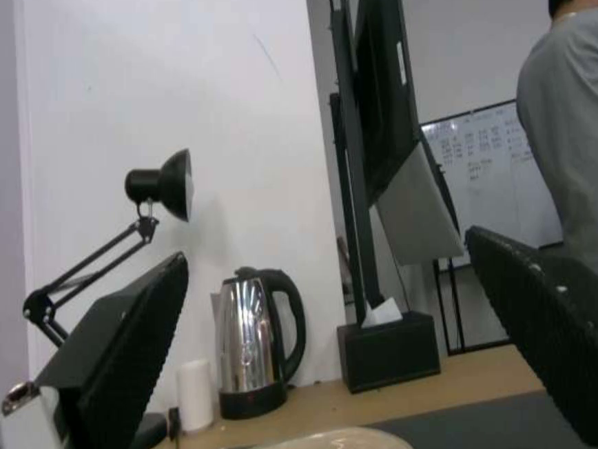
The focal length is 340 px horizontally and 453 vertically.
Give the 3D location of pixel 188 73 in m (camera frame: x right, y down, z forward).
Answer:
(-0.301, -0.308, 0.901)

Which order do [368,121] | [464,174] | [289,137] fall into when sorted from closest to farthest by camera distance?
[289,137]
[368,121]
[464,174]

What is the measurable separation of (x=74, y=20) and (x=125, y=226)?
0.472 m

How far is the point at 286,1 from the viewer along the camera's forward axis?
0.898 m

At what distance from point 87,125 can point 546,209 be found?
3032 mm

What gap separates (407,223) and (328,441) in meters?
1.826

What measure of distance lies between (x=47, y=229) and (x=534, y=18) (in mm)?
3462

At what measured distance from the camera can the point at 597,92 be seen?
1053 mm

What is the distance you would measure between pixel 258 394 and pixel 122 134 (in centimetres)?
63.3

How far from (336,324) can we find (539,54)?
3.519ft

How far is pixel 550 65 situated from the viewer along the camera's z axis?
3.771 ft

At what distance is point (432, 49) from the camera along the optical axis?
116.44 inches

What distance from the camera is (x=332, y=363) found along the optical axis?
33.40 inches

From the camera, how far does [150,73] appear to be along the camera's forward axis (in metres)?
0.906

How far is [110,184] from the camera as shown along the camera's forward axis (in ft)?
2.947

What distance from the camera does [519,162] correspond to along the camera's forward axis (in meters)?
2.614

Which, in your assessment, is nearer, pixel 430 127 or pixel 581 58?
pixel 581 58

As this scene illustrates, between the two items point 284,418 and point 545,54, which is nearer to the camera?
point 284,418

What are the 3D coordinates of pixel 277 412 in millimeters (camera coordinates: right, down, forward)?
(-46, 298, 709)

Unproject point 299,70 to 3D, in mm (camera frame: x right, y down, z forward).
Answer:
(1, -308, 885)

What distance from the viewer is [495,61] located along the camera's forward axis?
2795mm

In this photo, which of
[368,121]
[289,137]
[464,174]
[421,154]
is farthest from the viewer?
[464,174]
